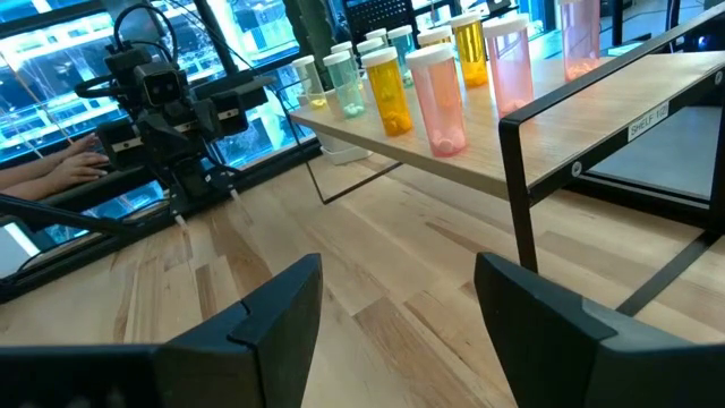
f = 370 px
For the white cap at (500,27) to end up at the yellow medicine bottle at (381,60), does it shift right or left?
left
Is the yellow medicine bottle too wide to fit in a gripper that opens to 1 cm? (yes/no)
yes
